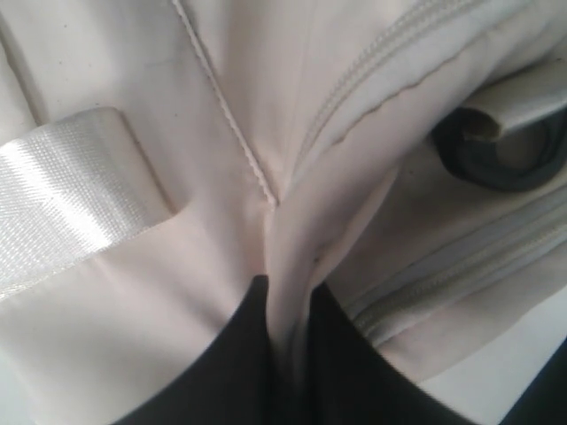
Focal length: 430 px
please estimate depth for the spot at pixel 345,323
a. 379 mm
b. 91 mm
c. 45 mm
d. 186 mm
b.
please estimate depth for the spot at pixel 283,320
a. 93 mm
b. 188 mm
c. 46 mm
a.
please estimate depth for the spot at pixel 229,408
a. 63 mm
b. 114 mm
a.
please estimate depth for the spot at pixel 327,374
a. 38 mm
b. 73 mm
b.
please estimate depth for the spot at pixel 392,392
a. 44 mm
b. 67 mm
b.
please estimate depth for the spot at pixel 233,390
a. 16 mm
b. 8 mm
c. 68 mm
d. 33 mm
c.
